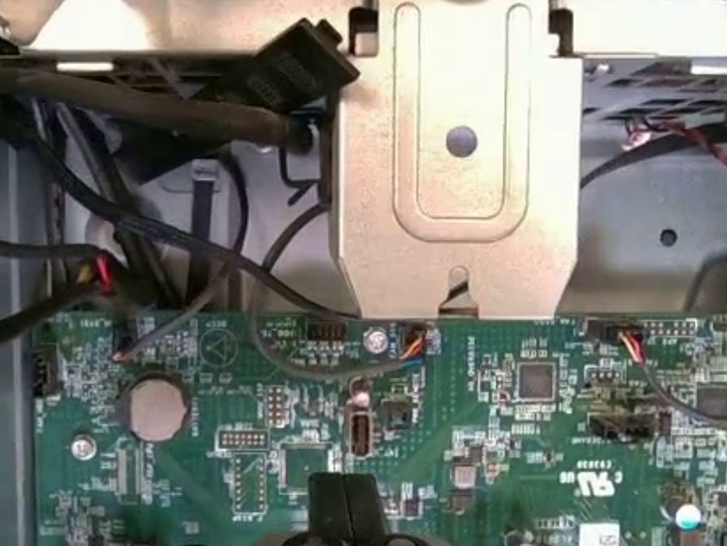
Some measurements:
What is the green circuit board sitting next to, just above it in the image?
The large metal plate with a notch
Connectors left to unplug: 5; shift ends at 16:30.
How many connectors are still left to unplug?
There are 5 connectors left to unplug.
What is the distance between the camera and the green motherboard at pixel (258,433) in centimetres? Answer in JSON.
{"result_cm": 22.3}
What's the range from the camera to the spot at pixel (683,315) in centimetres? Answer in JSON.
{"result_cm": 23.6}
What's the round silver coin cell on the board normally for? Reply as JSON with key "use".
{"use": "keeping the clock and settings powered when the main power is off"}
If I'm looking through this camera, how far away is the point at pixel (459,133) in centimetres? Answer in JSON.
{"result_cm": 14.1}
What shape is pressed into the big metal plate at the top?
A U-shaped groove
